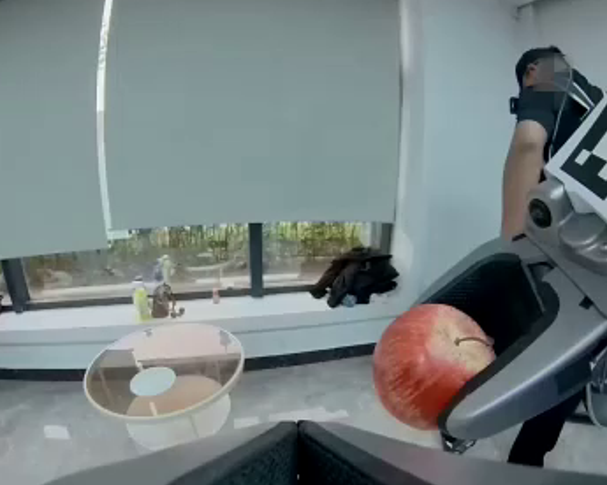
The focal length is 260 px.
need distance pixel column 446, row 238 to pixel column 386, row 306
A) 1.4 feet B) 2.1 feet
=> B) 2.1 feet
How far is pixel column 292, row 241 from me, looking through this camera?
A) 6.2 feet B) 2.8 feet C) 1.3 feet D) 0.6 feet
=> A) 6.2 feet
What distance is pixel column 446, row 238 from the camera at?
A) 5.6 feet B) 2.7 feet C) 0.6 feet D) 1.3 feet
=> A) 5.6 feet
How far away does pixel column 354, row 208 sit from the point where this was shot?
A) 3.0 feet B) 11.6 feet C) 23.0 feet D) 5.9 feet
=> D) 5.9 feet
